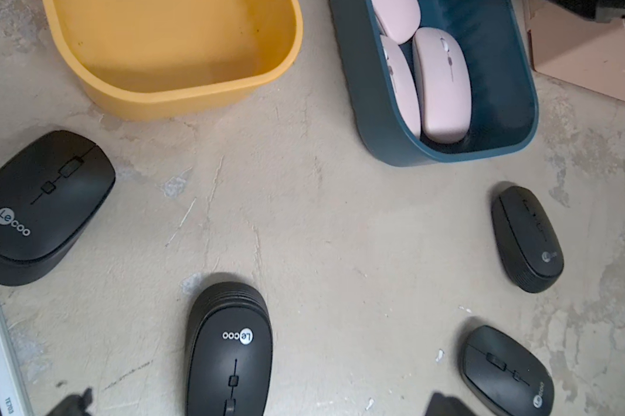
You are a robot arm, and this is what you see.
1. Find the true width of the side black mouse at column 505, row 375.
Roughly 6.1 cm
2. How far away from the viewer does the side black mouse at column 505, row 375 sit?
Roughly 33.5 cm
